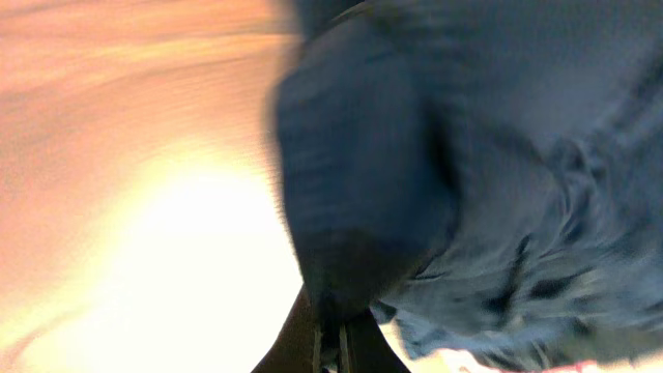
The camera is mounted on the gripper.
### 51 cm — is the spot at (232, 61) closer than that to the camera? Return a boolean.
true

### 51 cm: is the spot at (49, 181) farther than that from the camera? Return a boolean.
false

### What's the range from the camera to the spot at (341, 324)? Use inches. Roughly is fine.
~3 in

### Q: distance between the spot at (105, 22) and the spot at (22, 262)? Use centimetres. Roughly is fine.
~21 cm

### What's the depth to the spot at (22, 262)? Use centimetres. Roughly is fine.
~27 cm

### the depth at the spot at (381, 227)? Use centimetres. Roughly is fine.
~26 cm

